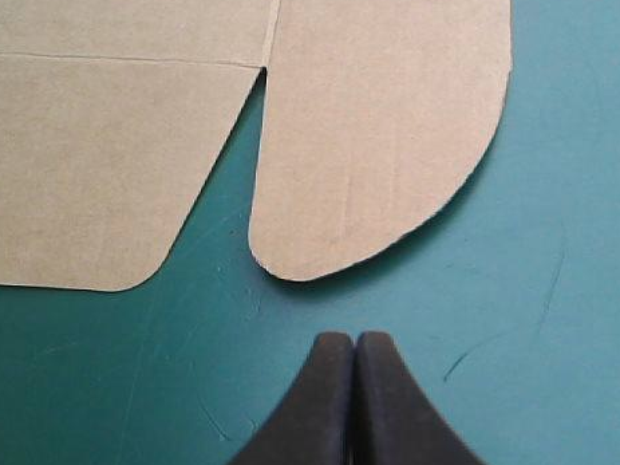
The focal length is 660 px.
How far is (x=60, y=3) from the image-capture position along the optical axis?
296mm

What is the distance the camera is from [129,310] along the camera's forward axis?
24.0 centimetres

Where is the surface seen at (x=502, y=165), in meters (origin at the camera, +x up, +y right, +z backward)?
(0.025, 0.071, -0.240)

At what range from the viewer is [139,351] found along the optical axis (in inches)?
9.21

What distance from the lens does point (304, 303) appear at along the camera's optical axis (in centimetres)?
23.2

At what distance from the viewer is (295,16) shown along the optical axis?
10.88 inches

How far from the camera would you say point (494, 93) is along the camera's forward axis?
251 millimetres

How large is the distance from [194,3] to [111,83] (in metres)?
0.050

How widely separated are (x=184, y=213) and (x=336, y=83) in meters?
0.078

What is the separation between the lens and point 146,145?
0.261 meters

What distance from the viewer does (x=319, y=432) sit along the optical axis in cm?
8.6

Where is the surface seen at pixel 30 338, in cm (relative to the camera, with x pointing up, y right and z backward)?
(-3.7, -9.8, -24.1)

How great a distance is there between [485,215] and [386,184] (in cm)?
3.7

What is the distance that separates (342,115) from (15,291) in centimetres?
13.6

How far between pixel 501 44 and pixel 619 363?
128 mm

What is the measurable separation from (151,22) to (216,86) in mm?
46

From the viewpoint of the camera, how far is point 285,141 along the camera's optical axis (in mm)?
254

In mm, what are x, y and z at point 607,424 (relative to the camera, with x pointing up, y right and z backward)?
(-59, 92, -205)
